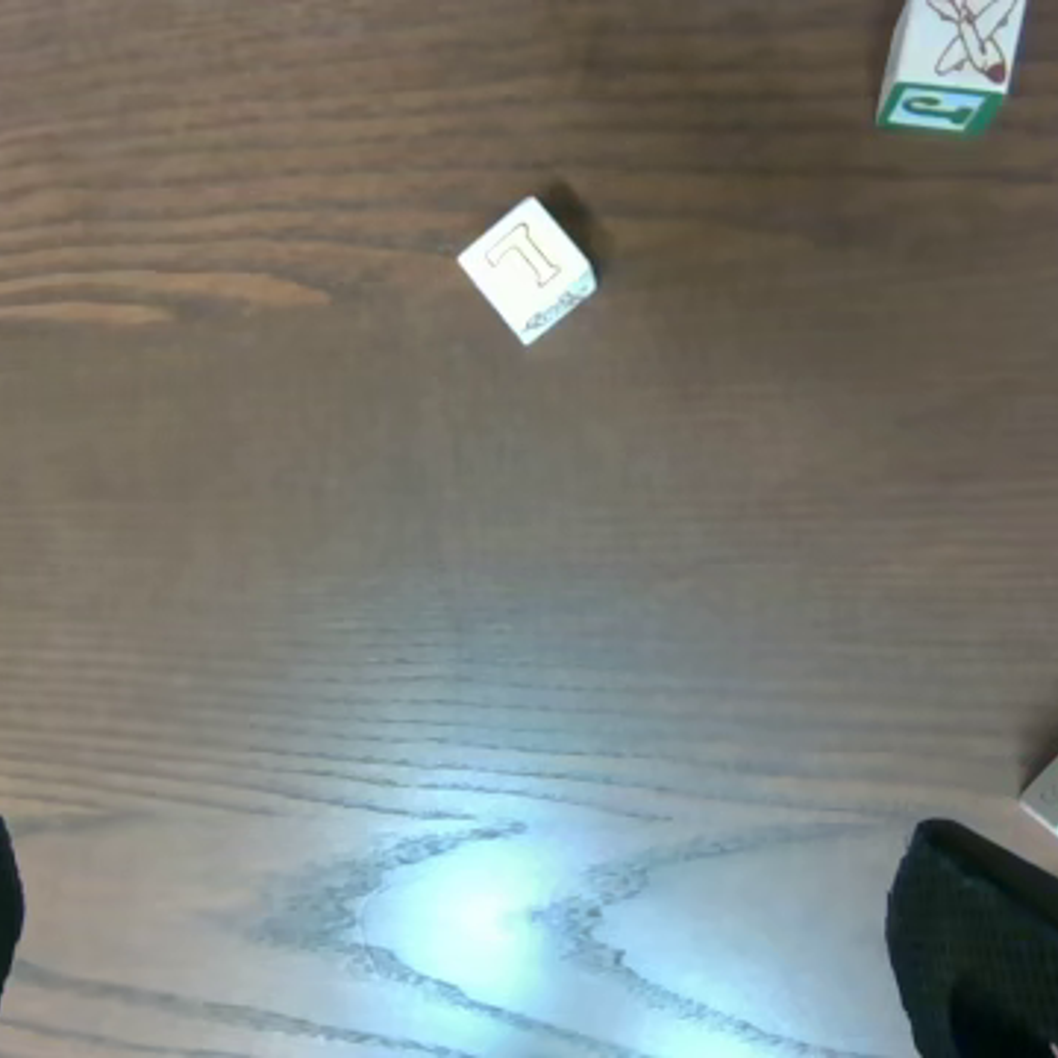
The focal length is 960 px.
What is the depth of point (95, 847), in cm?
35.1
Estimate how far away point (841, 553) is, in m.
0.297
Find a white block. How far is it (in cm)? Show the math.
Location: (956, 77)
Edges: (893, 51), (1011, 75)
Size in the image = sqrt((1011 - 893)^2 + (75 - 51)^2) = 120 px
Physical size ≈ 3.2 cm
Depth = focal length * physical size / size in the image = 960 * 3.2 / 120 = 25.6 cm
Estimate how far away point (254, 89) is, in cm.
34.0
